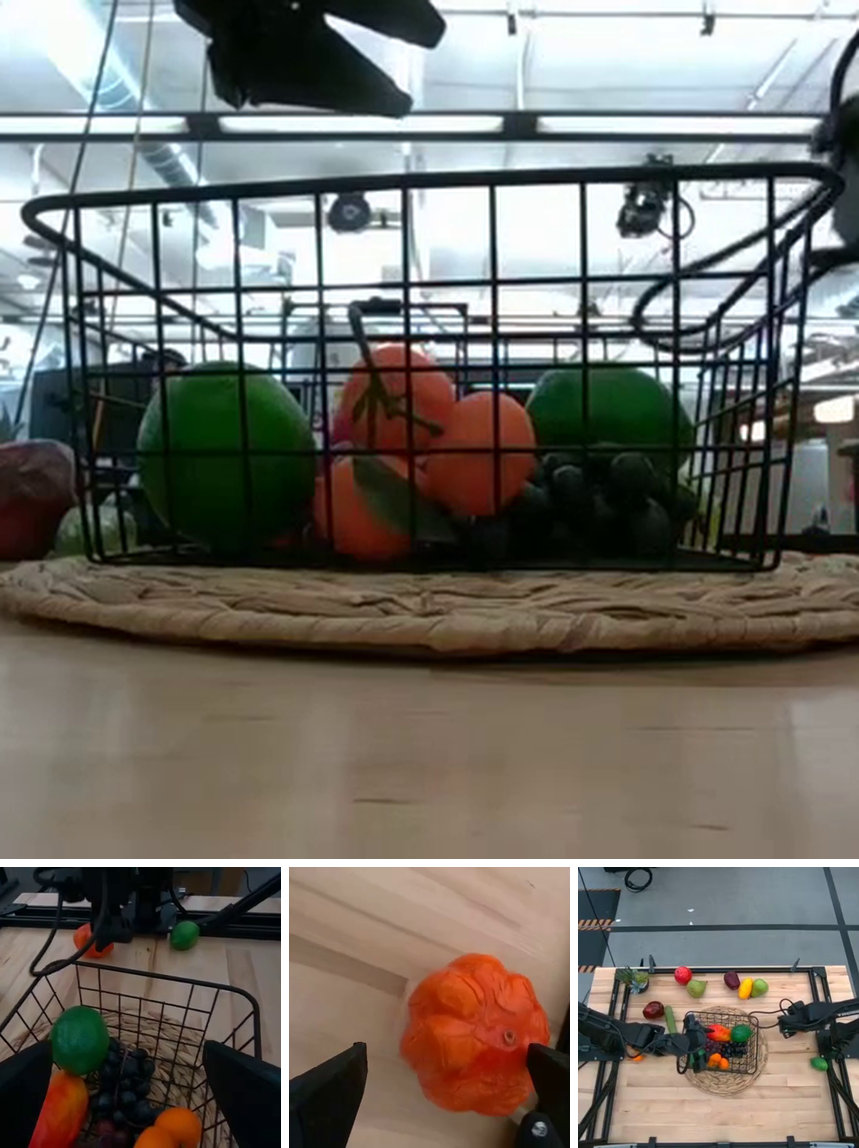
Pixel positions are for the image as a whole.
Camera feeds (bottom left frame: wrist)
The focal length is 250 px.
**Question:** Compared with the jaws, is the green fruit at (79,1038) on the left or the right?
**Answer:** left

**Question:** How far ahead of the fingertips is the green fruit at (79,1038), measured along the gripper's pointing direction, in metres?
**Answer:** 0.142 m

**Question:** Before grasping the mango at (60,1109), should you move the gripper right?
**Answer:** no

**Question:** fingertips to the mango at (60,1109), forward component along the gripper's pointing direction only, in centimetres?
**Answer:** 9.1 cm

